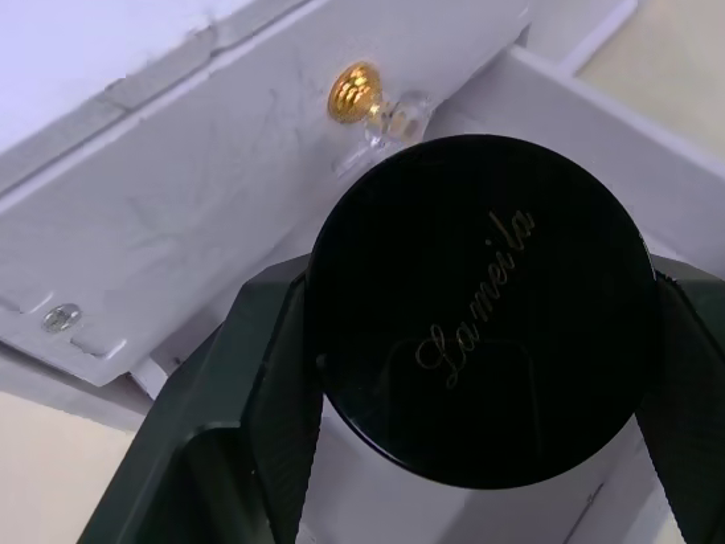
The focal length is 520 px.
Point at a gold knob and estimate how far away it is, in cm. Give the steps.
Pixel: (356, 99)
Edges: (355, 64), (355, 122)
Size in pixels = 122 - 64 = 58 px
Real size ≈ 1.3 cm
Distance from the camera = focal length × real size / size in pixels = 520 × 1.3 / 58 = 11.7 cm
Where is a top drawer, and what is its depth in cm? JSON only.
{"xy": [147, 219], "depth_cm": 9.1}
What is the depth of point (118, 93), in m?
0.079
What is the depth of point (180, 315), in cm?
11.2
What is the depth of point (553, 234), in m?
0.078
